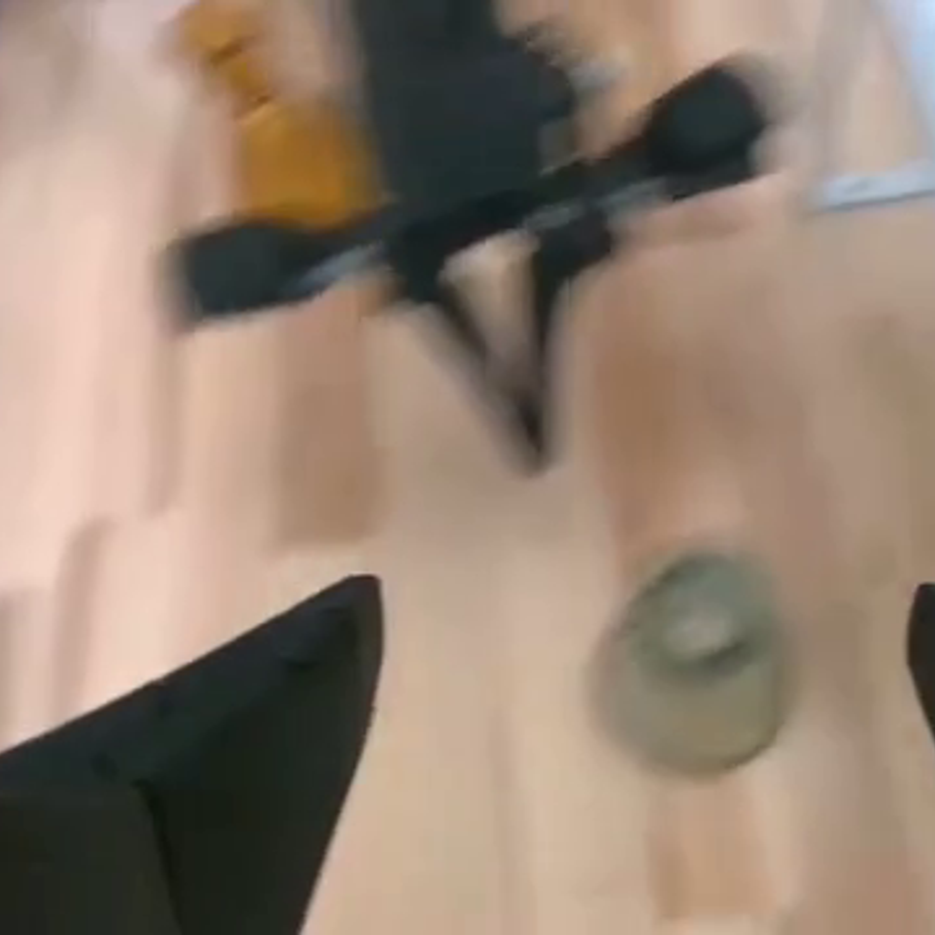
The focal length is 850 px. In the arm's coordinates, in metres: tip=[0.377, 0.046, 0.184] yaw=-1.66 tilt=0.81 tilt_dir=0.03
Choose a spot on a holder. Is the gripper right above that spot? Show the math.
Holder: at (697, 660)
Going straight down, the gripper lands at: (678, 776)
Error right in the image ≈ 0.009 m
Error up in the image ≈ 0.038 m
Image right, in the arm's axes = (cos(yaw), sin(yaw)) = (cos(-1.66), sin(-1.66)) = (-0.089, -0.996)
Image up, in the arm's axes = (-sin(yaw), cos(yaw)) = (0.996, -0.089)
Move = error right × image right + error up × image up = 0.009 × (-0.089, -0.996) + 0.038 × (0.996, -0.089) = (0.037, -0.012) m
New position = tip + move = (0.377, 0.046) + (0.037, -0.012) = (0.414, 0.034) m
Distance to move = √(0.037² + (-0.012)²) = 0.039 m
Lined up (within 0.02 m)? 0.039 ≥ 0.02, so no
